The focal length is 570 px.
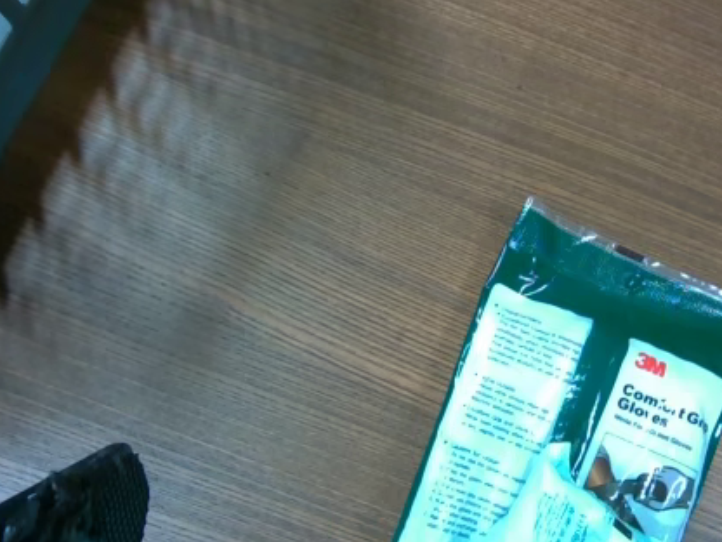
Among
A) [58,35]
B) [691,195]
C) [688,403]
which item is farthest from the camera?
[58,35]

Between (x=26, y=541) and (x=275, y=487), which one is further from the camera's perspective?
(x=275, y=487)

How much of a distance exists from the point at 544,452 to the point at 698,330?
0.328 ft

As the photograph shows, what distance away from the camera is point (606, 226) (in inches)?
11.05

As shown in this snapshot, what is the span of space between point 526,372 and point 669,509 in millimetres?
91

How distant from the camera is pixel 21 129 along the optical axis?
1.000 ft

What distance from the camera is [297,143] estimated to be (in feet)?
0.974

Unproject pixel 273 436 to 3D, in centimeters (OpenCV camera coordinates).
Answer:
(-4.0, 7.8, 27.2)

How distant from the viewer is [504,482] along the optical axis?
0.245 m

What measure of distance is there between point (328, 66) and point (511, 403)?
0.643 feet

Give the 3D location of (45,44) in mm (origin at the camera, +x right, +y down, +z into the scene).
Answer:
(-151, -110, 296)

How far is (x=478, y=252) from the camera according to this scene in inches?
11.09

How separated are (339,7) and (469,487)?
254mm

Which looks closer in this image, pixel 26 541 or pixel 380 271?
pixel 26 541

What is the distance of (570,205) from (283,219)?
14.7cm

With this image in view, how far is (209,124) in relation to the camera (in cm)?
30.1

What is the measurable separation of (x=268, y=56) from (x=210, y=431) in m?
0.192

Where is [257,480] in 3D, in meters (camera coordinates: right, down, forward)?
(-0.047, 0.097, 0.269)

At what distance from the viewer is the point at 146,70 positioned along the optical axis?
30.8cm

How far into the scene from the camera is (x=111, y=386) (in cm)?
28.0

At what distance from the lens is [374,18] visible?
1.009 ft

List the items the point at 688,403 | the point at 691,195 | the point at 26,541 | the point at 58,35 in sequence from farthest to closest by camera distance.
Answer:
the point at 58,35 → the point at 691,195 → the point at 688,403 → the point at 26,541

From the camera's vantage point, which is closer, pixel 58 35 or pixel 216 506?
pixel 216 506
